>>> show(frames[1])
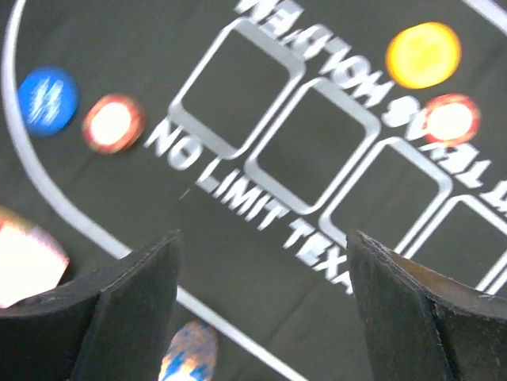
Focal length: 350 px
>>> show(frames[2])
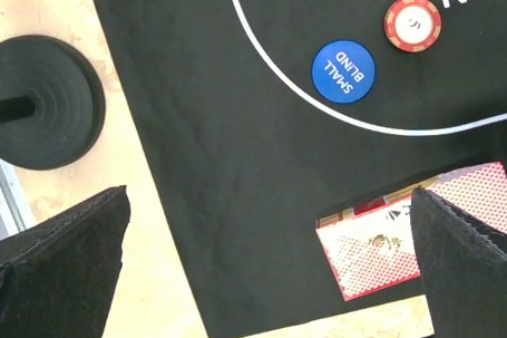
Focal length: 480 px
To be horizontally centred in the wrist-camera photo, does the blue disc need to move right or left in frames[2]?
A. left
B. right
A
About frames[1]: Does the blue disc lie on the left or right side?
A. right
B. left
B
